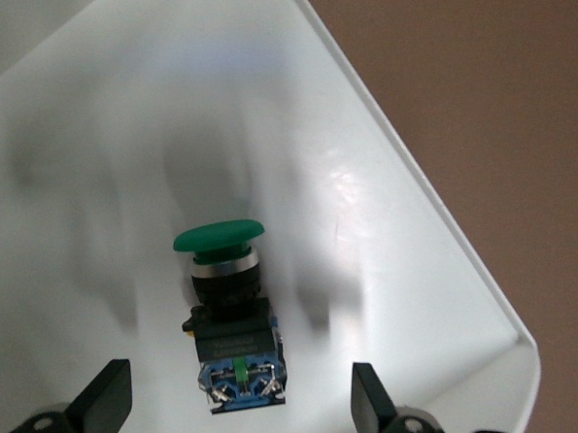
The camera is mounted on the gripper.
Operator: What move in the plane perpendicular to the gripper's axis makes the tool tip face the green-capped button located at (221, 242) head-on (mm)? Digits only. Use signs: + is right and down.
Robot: (-10, -56)
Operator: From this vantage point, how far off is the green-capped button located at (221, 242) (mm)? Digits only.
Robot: 161
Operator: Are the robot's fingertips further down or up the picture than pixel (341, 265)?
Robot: down
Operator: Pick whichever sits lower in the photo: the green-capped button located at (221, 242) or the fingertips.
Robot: the fingertips
